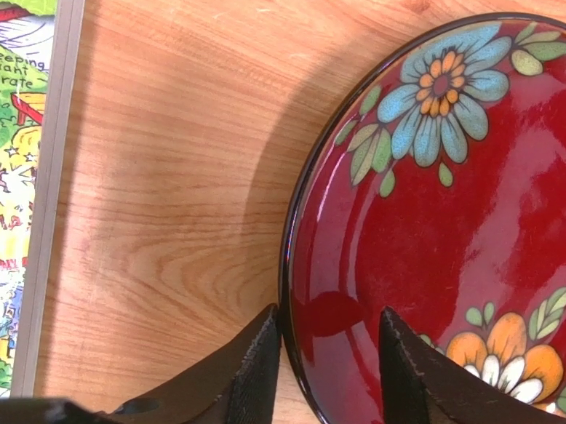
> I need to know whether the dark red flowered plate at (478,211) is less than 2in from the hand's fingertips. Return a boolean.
False
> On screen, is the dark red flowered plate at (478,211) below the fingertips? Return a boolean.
False
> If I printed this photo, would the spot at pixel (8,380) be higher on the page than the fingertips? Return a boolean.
False
